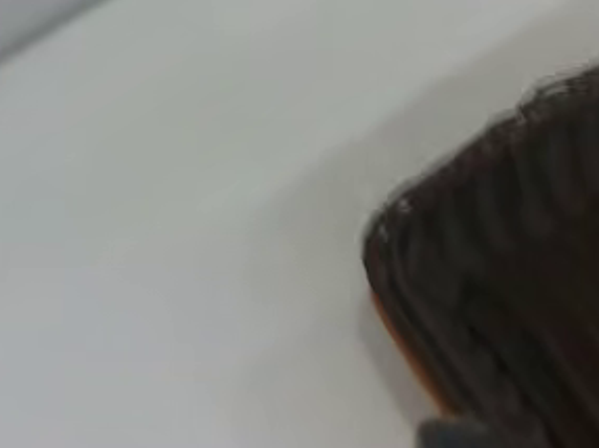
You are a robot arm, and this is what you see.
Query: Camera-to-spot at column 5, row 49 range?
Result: approximately 81.5cm
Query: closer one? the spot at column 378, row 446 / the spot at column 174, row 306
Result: the spot at column 378, row 446
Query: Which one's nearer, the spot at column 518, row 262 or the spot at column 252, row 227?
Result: the spot at column 518, row 262
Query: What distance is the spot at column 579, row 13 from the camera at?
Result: approximately 76.7cm
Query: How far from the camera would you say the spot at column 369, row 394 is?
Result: approximately 70.1cm
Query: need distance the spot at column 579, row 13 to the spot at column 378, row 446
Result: approximately 68.4cm
